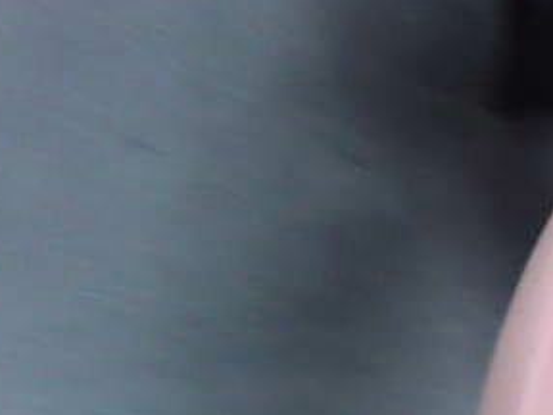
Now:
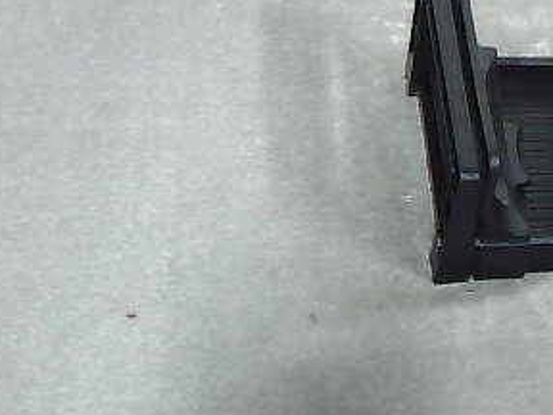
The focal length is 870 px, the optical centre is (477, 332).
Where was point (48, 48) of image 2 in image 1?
out of view
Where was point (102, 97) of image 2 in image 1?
out of view
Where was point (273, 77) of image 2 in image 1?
out of view
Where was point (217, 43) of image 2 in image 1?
out of view
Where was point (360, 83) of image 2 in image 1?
out of view
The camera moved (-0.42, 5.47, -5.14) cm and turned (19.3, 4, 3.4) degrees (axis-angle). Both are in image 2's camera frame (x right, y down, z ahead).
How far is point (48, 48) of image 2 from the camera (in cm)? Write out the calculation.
Match in image 1: out of view, so can't triangulate
Depth by eye ≈ 40.9 cm
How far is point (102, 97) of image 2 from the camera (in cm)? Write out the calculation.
Match in image 1: out of view, so can't triangulate
Depth by eye ≈ 40.2 cm
